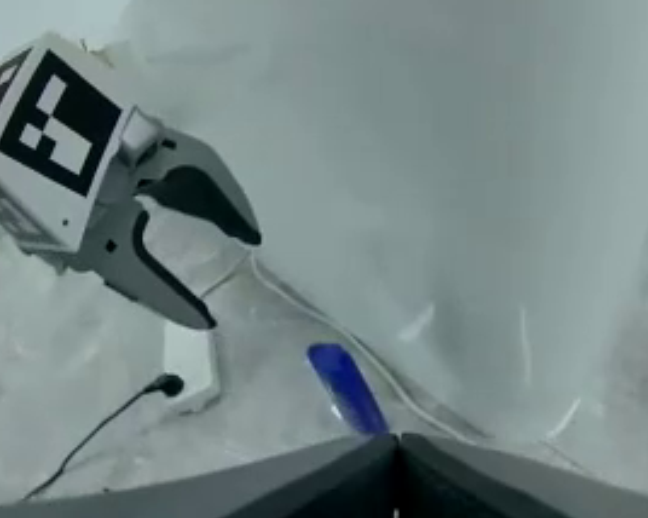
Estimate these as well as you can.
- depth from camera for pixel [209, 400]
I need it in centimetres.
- 57.2 cm.
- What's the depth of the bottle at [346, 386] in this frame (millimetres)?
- 347 mm.
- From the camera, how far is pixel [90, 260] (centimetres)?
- 20.9 cm.
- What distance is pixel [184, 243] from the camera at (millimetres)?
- 1004 mm.
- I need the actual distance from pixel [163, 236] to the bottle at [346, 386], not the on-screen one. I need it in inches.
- 36.1 in.
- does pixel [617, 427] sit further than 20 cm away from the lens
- Yes.
